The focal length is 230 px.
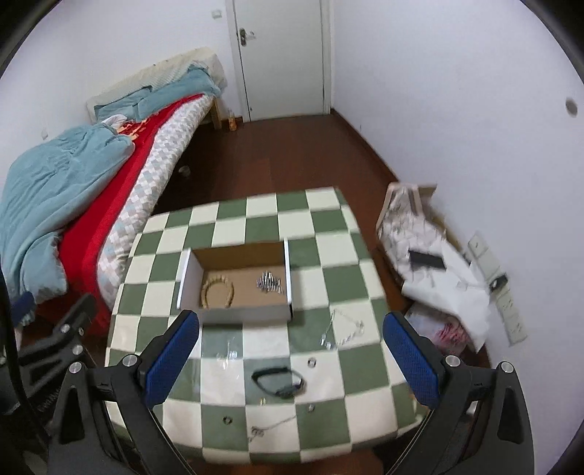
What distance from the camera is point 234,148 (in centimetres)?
168.7

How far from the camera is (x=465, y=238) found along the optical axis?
2.305 ft

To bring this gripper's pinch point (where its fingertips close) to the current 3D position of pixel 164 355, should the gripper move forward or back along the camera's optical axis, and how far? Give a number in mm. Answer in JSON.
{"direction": "back", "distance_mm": 58}

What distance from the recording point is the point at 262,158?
1.55 meters

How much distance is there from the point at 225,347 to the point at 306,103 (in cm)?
236.4

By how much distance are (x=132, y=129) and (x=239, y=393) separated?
5.898 feet

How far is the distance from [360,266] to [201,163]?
1.59 metres

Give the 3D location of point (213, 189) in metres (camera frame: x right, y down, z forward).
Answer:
(-0.492, -0.380, 1.350)

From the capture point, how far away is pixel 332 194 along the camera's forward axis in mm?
559

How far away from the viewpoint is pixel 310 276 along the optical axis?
1.369ft

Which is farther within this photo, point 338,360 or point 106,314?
point 106,314

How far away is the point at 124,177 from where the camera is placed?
0.65m

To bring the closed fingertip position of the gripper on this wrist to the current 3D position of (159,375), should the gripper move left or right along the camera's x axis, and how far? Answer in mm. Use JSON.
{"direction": "left", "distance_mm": 51}

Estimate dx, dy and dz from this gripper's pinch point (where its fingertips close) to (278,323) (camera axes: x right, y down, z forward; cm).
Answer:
(-2.1, 8.9, 23.4)

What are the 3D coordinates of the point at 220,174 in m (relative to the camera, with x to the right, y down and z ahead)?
(-0.483, -0.508, 1.446)

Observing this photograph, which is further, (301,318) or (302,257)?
(302,257)

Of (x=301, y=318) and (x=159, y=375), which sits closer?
(x=159, y=375)

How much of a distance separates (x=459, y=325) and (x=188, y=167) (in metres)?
1.82

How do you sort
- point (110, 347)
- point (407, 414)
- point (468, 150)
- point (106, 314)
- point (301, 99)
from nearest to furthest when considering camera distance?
point (407, 414) < point (110, 347) < point (106, 314) < point (468, 150) < point (301, 99)

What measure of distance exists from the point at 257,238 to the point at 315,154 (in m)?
1.27

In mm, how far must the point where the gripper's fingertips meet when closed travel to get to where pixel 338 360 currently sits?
246

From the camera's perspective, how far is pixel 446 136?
68.6cm

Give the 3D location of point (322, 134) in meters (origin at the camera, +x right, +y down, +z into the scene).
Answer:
(0.273, -0.986, 1.765)

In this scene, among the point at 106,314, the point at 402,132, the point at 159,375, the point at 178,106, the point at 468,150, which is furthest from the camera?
the point at 178,106

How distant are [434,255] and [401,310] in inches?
10.06

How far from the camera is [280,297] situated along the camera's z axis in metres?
0.39

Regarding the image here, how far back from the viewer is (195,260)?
395mm
